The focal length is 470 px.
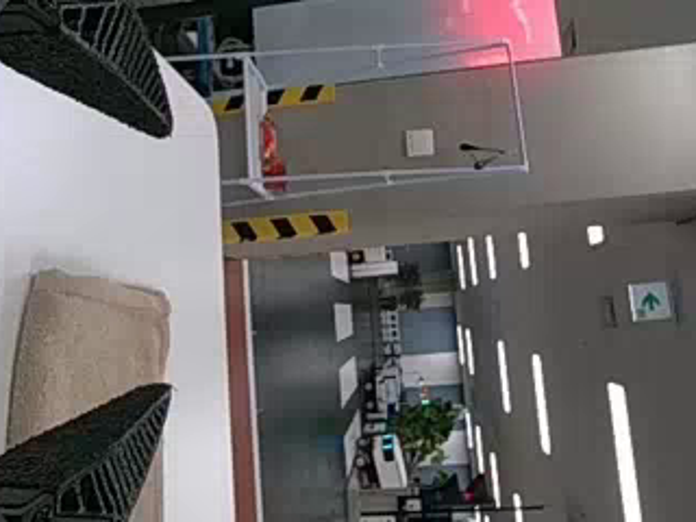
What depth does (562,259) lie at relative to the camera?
16.052 ft

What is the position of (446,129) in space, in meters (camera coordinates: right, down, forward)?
(0.456, -0.606, 2.153)

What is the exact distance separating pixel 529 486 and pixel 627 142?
21.660 ft

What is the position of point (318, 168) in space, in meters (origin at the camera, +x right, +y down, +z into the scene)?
(-0.136, -0.433, 2.213)

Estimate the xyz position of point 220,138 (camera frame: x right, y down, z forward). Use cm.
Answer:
(-61.3, -59.4, 228.7)

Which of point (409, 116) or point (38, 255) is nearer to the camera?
point (38, 255)

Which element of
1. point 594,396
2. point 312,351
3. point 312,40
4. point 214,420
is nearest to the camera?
point 214,420

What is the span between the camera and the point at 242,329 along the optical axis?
3016 mm

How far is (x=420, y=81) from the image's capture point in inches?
86.64

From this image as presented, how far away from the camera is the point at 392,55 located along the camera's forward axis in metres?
2.12

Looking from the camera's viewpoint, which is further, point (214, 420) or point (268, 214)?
point (268, 214)

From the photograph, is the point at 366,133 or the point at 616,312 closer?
the point at 366,133

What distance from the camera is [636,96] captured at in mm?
2048

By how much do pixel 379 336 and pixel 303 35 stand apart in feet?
30.27

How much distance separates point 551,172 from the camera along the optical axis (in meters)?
2.06

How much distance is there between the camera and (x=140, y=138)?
1.485ft

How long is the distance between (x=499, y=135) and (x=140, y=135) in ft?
6.35

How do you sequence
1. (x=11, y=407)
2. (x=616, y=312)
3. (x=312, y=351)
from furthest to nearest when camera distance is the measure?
(x=312, y=351), (x=616, y=312), (x=11, y=407)

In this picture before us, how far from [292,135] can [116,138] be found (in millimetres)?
1903

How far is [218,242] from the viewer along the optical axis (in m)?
0.60

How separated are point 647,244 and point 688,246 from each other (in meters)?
0.48

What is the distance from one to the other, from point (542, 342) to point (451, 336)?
5.00 metres

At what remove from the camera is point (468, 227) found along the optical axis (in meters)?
2.43
